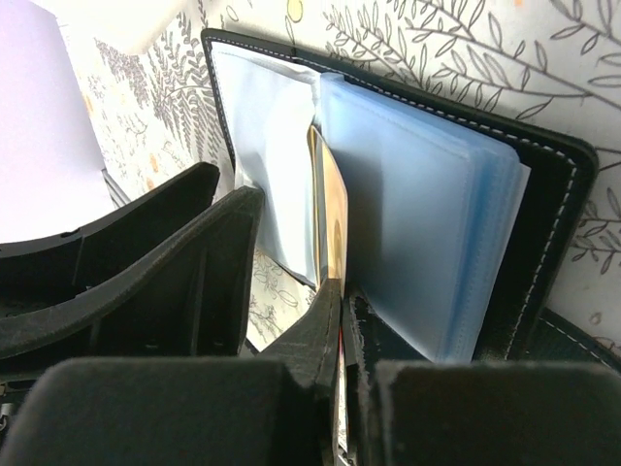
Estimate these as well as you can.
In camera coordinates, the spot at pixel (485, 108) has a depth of 0.092 m.
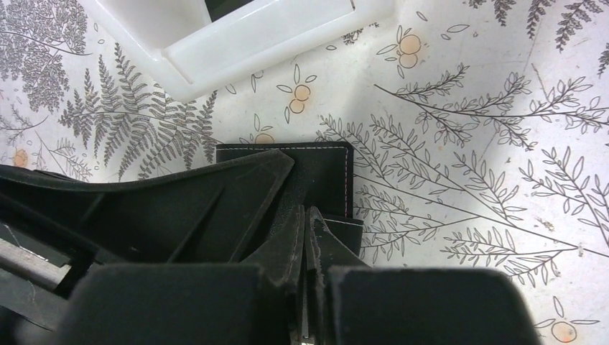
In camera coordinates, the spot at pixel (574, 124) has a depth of 0.131 m.
